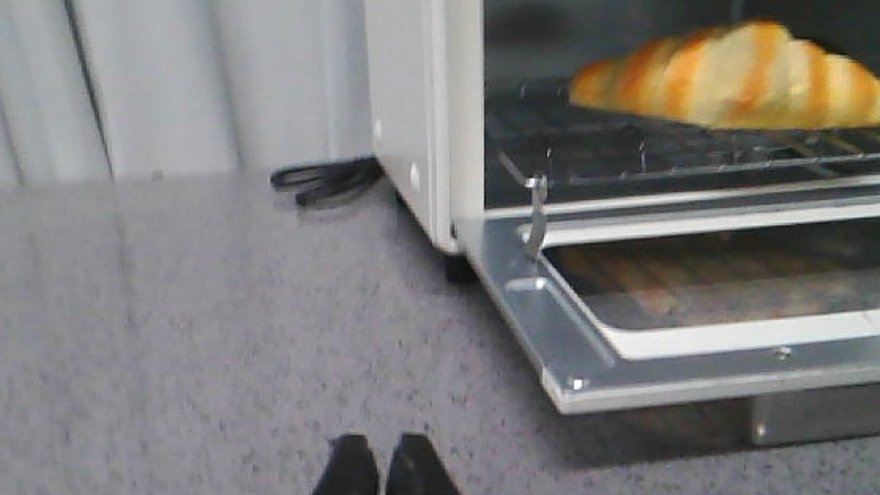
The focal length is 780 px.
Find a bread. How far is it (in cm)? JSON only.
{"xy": [737, 76], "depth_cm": 37.0}
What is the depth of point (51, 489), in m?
0.265
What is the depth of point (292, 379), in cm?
32.7
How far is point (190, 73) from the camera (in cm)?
60.1
